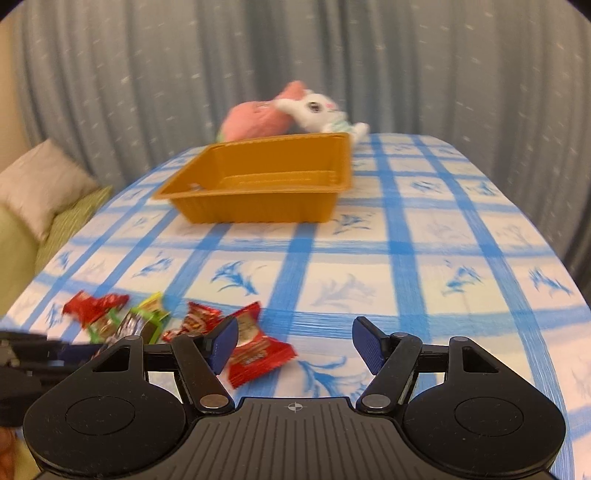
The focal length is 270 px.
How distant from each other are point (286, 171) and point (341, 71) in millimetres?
420

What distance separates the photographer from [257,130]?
55.1 centimetres

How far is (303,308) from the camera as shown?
240mm

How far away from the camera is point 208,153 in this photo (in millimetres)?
465

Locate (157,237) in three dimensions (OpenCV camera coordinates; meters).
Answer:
(-0.202, -0.026, 0.373)

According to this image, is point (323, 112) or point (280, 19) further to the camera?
point (280, 19)

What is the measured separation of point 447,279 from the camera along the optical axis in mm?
242

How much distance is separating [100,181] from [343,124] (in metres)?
1.10

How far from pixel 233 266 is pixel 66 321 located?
0.23 m

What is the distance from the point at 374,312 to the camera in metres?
0.23

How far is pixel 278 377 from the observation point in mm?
188

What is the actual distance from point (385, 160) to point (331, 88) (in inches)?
12.94

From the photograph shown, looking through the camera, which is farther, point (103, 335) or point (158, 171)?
point (158, 171)

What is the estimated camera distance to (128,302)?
26.7cm

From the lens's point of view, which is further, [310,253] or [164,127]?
[164,127]

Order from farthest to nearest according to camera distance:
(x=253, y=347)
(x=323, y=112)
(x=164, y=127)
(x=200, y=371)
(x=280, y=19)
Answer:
(x=164, y=127)
(x=280, y=19)
(x=323, y=112)
(x=253, y=347)
(x=200, y=371)

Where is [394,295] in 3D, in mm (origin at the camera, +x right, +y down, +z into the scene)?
(90, 36, 238)

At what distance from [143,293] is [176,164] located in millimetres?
519

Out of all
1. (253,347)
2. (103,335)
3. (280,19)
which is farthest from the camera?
(280,19)

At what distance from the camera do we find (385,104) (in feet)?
2.14

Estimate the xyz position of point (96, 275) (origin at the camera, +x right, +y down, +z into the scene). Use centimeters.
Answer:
(-27.7, 2.8, 31.4)

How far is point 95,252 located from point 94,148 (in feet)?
2.96

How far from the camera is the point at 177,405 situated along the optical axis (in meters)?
0.05
